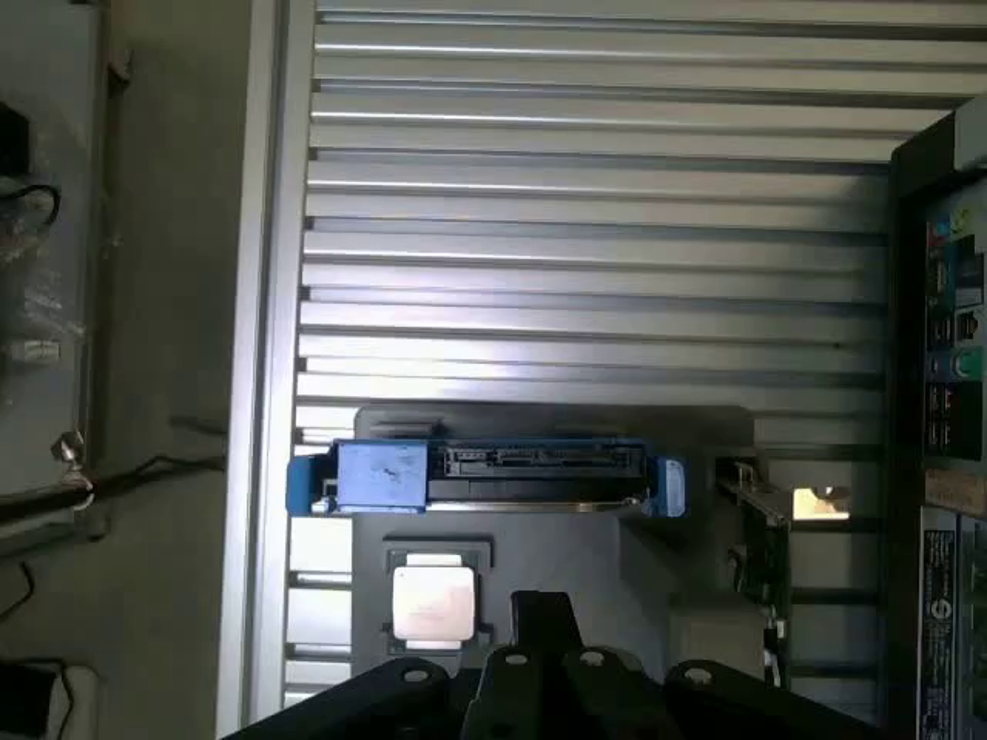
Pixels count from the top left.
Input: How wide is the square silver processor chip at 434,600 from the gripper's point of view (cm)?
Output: ~4.3cm
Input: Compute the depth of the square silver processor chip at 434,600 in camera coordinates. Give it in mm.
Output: ~312mm
